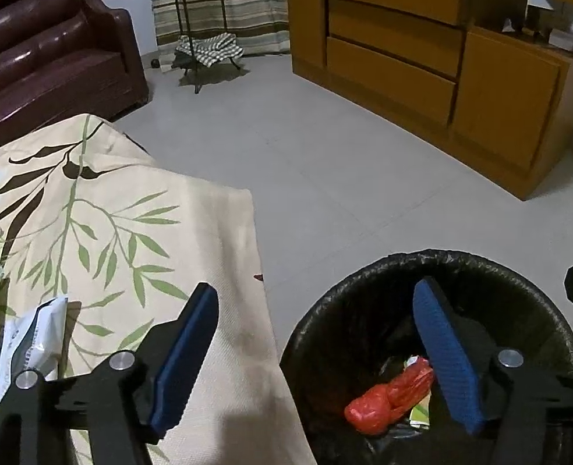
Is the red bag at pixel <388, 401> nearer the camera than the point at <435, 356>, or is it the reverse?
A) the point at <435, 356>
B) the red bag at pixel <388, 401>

A) the point at <435, 356>

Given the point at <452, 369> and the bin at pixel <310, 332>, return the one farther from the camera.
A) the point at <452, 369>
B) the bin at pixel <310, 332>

B) the bin at pixel <310, 332>

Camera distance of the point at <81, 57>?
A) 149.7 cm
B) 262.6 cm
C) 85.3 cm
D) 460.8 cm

A) 149.7 cm

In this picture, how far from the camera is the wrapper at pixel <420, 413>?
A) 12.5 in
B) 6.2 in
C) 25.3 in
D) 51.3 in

A) 12.5 in

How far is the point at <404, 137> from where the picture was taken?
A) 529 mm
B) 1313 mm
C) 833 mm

B) 1313 mm

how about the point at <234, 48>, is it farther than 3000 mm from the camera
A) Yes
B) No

B) No

